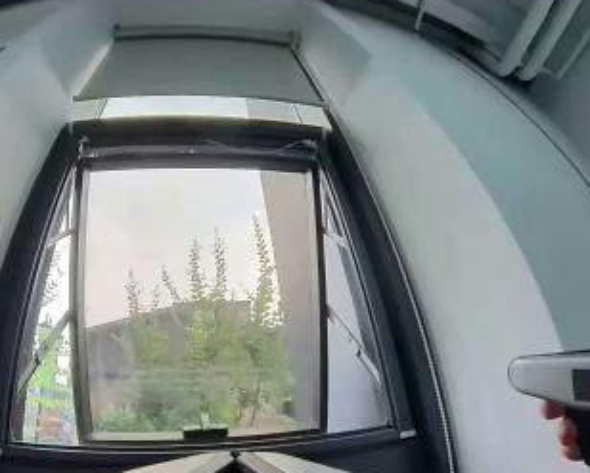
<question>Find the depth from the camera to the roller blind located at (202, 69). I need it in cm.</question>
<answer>About 89.8cm.</answer>
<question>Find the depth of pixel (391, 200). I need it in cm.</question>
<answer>About 64.2cm.</answer>
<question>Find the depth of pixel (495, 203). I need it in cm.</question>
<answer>About 39.6cm.</answer>
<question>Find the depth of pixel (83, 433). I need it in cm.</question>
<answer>About 49.6cm.</answer>
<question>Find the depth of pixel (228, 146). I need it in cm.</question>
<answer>About 77.3cm.</answer>
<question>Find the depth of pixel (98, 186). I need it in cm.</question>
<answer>About 71.3cm.</answer>
